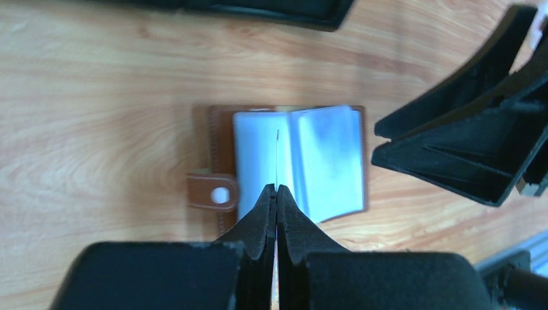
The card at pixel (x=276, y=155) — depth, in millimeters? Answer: Maybe 208 millimeters.
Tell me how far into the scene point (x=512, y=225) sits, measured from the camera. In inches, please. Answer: Roughly 18.8 inches from the viewpoint.
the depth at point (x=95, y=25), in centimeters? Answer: The depth is 16.0 centimeters.
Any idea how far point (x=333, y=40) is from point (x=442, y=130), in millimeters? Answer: About 131 millimeters, straight-line.
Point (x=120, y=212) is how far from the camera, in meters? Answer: It's roughly 0.171 meters from the lens.
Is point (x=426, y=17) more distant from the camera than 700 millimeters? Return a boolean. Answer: false
